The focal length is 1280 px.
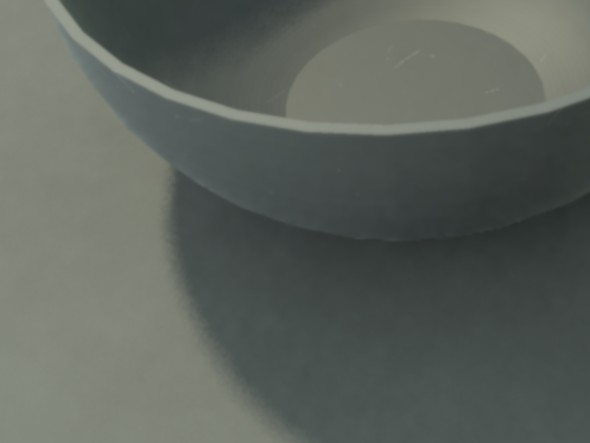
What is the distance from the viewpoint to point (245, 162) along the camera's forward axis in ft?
0.936

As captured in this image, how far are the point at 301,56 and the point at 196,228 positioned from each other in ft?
0.242

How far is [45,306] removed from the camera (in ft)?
1.167

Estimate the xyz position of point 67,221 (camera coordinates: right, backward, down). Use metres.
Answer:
(-0.067, -0.377, 0.000)

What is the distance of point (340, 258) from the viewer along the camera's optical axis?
355 millimetres

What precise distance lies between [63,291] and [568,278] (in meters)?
0.139

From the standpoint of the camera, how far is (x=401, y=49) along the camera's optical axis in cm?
40.6

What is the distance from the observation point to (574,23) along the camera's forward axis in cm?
39.5

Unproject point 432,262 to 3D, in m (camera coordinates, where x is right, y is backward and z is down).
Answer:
(0.038, -0.350, 0.011)

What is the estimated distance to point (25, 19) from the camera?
44.6 cm

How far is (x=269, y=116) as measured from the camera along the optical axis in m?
0.273

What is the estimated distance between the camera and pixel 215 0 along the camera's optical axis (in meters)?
0.404

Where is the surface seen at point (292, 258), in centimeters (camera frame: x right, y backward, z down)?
(-0.1, -35.7, 1.0)

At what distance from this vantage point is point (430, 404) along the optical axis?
1.048 ft
